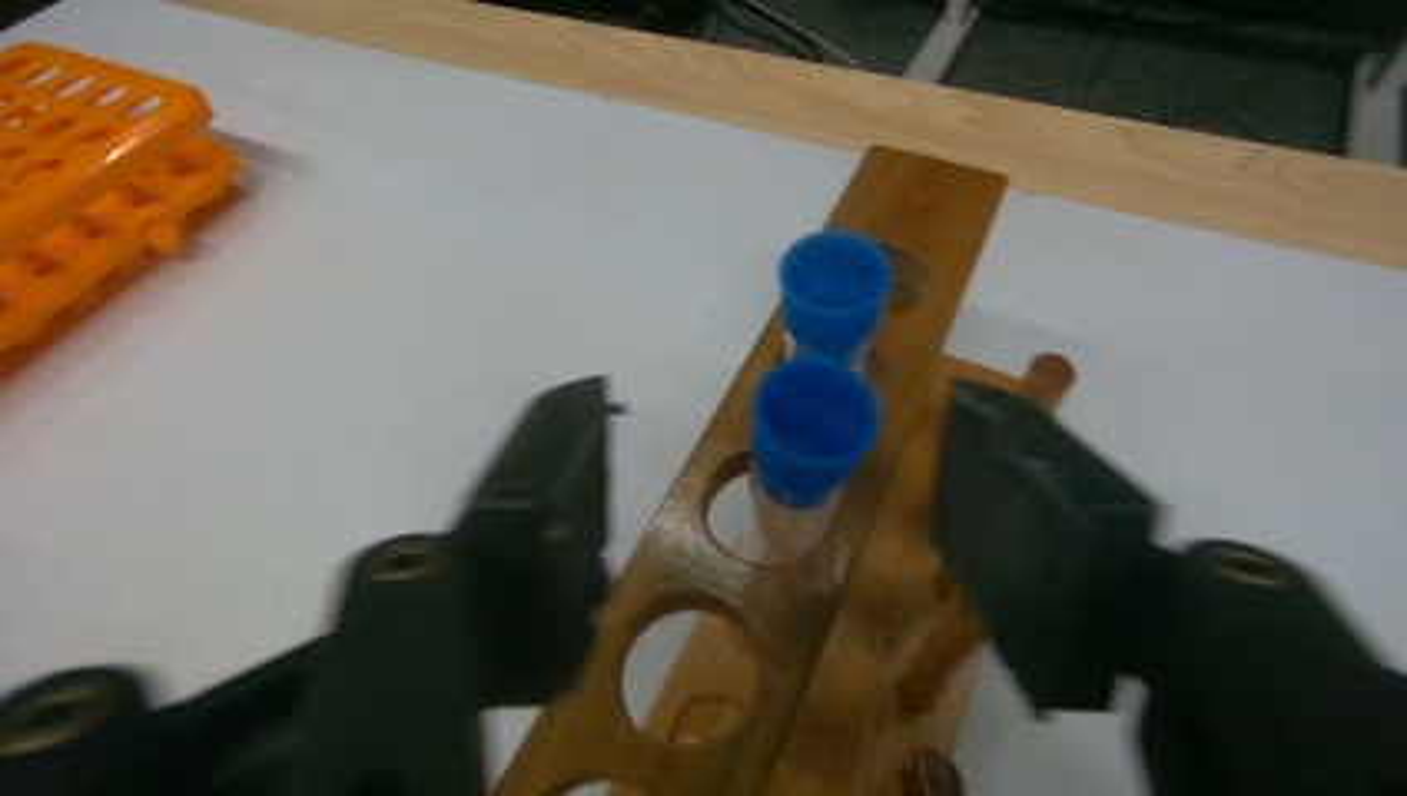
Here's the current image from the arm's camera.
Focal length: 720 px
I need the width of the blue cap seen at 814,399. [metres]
0.02
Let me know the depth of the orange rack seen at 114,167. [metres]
0.28
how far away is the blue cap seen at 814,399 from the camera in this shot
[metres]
0.10
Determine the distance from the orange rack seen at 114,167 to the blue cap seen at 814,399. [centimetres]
31
